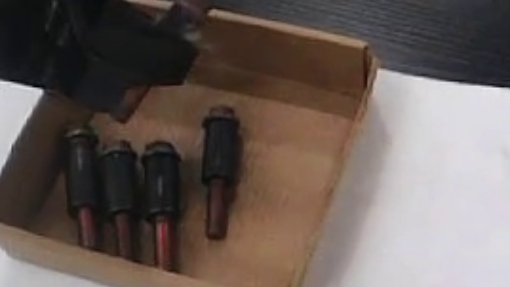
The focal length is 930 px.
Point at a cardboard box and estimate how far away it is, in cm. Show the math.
Position in the image: (295, 82)
Opposite edges: (35, 107), (334, 191)
Apparent span = sqrt((334 - 35)^2 + (191 - 107)^2) = 311 px
Real span ≈ 16.3 cm
Depth = focal length * real span / apparent span = 930 * 16.3 / 311 = 48.7 cm
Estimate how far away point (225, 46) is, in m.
0.53
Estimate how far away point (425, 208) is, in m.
0.48
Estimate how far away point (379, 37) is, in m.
0.55
